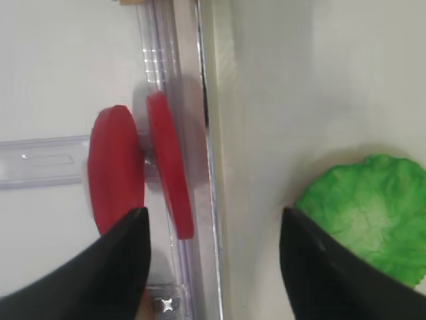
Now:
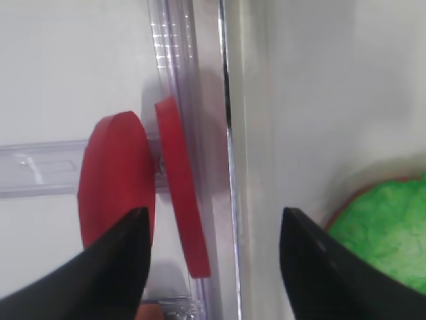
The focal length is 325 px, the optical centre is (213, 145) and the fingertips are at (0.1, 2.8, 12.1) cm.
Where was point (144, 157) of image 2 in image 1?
[135, 150]
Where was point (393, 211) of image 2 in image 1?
[344, 192]
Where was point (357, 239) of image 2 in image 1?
[317, 217]
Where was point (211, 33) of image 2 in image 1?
[190, 45]
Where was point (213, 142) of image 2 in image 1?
[194, 138]
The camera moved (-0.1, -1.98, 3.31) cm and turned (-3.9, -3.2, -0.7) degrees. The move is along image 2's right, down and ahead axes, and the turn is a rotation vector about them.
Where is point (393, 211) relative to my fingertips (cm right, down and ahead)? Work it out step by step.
Match in image 1: (344, 192)
Lens distortion: small
With the camera's turn undone = (344, 192) rotated by (3.9, 3.2, 0.7) degrees = (364, 172)
Parallax in y = 172 - 211 = -39 px
Pixels from centre = 172 - 145 = 27 px
Depth = (focal length * move down - pixels from centre * move ahead) / parallax = (325 * (-1.98) - 27 * 3.31) / (-39) = (-643.5 - 89.37) / (-39) = -732.87 / (-39) = 18.8 cm
Right of the camera = (x - centre x) * depth / focal length = (393 - 213) * 18.8 / 325 = 10.4 cm
Down from the camera = (y - centre y) * depth / focal length = (211 - 145) * 18.8 / 325 = 3.8 cm
From the fingertips = (right, down, depth) - fingertips = (10.4, 3.8, 18.8) - (0.1, 2.8, 12.1) = (10.3, 1.0, 6.7) cm
Would the fingertips close on that exact spot? no
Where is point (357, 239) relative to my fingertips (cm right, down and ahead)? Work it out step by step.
Match in image 1: (317, 217)
Lens distortion: small
With the camera's turn undone = (317, 217) rotated by (3.9, 3.2, 0.7) degrees = (335, 197)
Parallax in y = 197 - 239 = -42 px
Pixels from centre = 197 - 145 = 52 px
Depth = (focal length * move down - pixels from centre * move ahead) / parallax = (325 * (-1.98) - 52 * 3.31) / (-42) = (-643.5 - 172.12) / (-42) = -815.62 / (-42) = 19.4 cm
Right of the camera = (x - centre x) * depth / focal length = (357 - 213) * 19.4 / 325 = 8.6 cm
Down from the camera = (y - centre y) * depth / focal length = (239 - 145) * 19.4 / 325 = 5.6 cm
From the fingertips = (right, down, depth) - fingertips = (8.6, 5.6, 19.4) - (0.1, 2.8, 12.1) = (8.5, 2.8, 7.3) cm
Would the fingertips close on that exact spot? no
